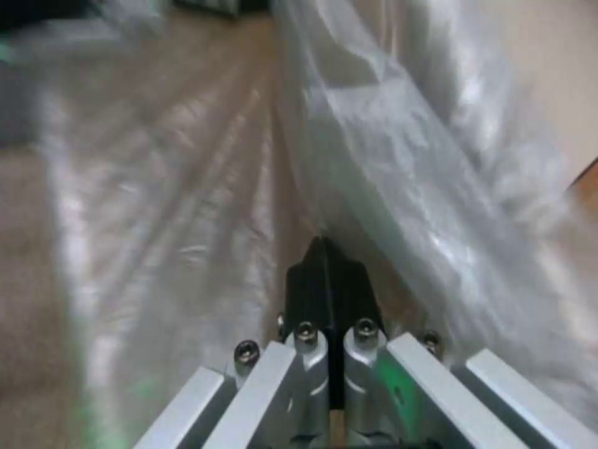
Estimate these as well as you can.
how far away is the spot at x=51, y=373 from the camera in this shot That's 0.366 m.
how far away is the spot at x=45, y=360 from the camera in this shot That's 0.369 m.
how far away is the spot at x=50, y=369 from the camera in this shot That's 0.367 m.
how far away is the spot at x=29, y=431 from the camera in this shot That's 0.351 m.
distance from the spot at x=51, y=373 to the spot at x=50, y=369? It's about 0.004 m.
